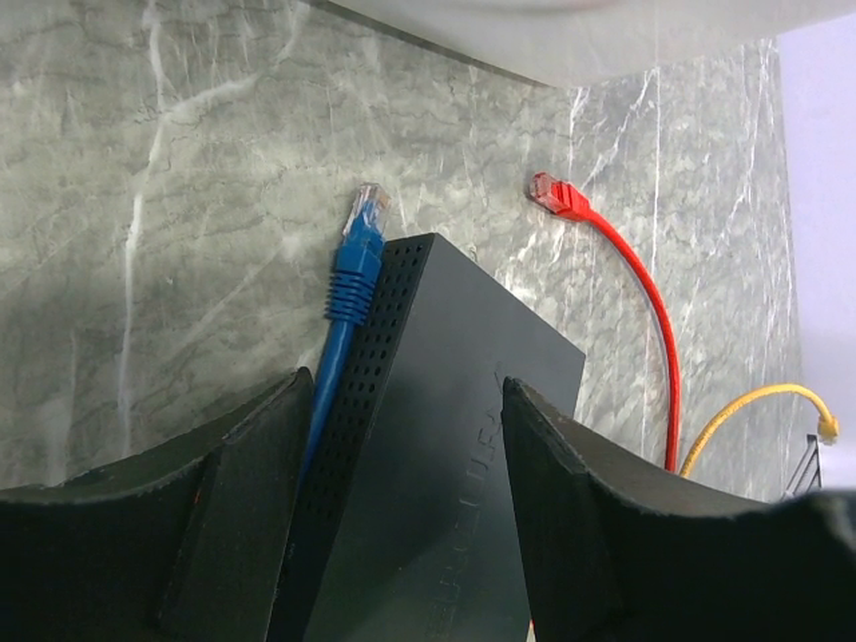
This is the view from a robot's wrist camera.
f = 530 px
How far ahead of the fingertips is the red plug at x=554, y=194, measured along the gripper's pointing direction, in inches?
4.5 inches forward.
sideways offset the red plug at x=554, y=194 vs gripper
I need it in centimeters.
Close to 6.2 centimeters right.
